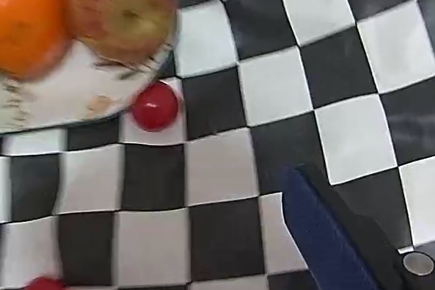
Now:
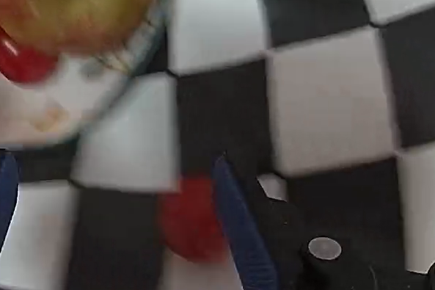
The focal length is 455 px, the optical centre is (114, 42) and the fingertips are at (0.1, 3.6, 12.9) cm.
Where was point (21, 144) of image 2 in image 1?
[79, 122]
